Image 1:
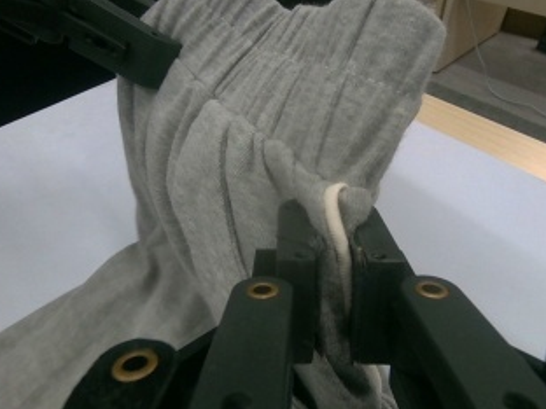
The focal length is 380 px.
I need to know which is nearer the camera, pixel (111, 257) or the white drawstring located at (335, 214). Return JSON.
{"answer": "white drawstring located at (335, 214)"}

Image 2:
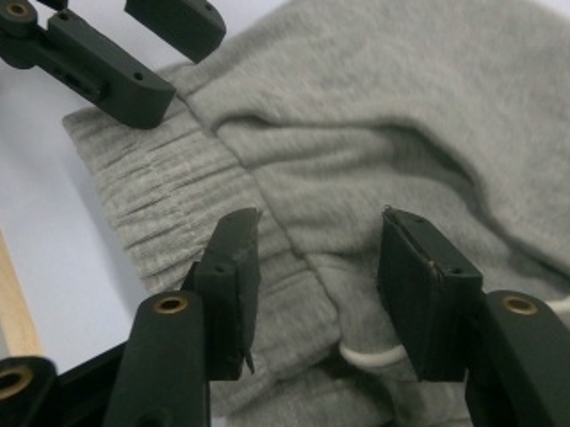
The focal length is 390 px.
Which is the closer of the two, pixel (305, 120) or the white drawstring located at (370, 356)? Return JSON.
{"answer": "white drawstring located at (370, 356)"}

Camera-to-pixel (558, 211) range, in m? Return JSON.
{"answer_m": 0.125}

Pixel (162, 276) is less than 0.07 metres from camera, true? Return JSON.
{"answer": false}

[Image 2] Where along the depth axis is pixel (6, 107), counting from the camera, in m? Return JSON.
{"answer_m": 0.217}

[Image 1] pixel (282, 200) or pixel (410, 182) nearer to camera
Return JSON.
{"answer": "pixel (282, 200)"}

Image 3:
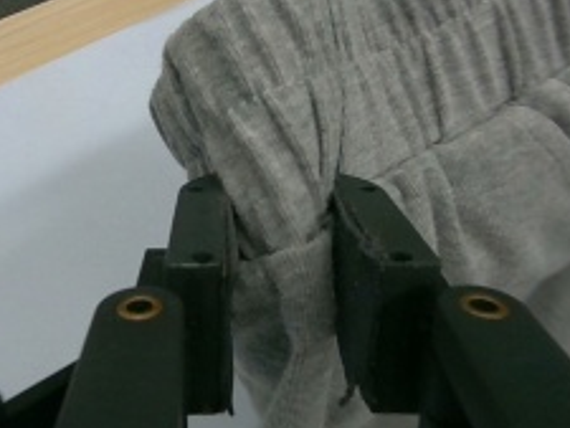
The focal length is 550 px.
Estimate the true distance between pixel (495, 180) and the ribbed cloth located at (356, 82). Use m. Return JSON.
{"answer_m": 0.043}

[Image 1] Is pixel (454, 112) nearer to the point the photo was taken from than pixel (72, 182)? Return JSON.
{"answer": false}

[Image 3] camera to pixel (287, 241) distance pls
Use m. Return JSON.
{"answer_m": 0.101}

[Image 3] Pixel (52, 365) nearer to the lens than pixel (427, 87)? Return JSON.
{"answer": false}

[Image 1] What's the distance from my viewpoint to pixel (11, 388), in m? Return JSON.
{"answer_m": 0.217}

